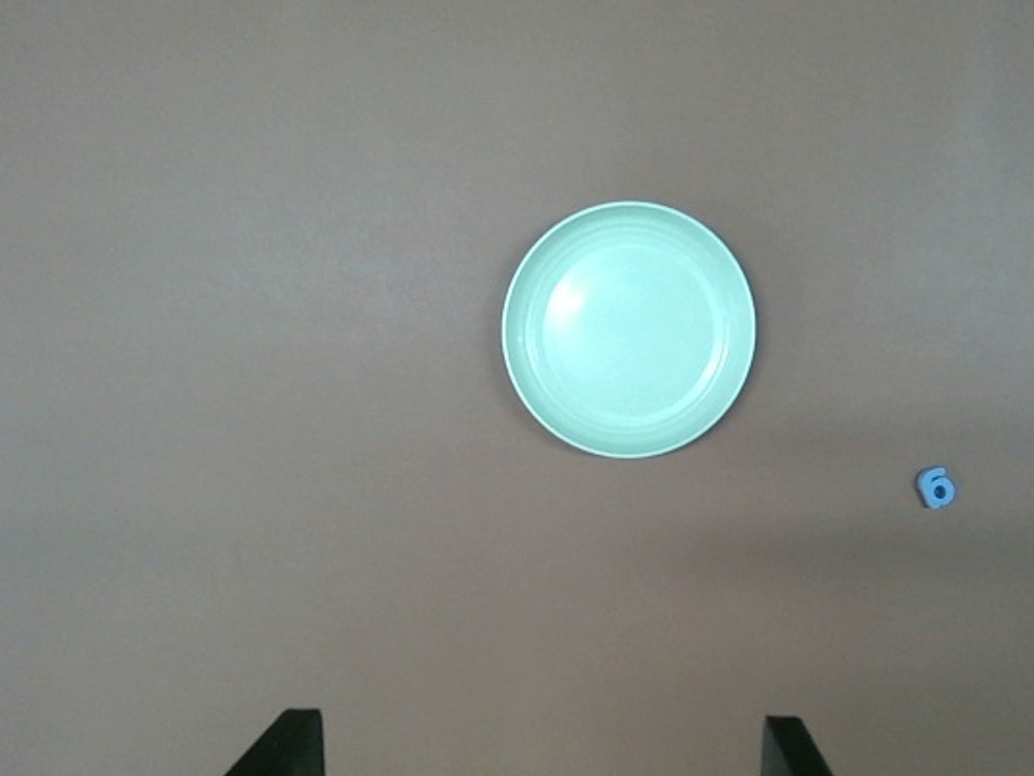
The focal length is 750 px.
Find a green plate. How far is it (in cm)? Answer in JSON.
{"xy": [630, 330], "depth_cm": 60.8}
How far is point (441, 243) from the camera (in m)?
0.603
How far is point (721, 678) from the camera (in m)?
0.665
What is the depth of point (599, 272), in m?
0.600
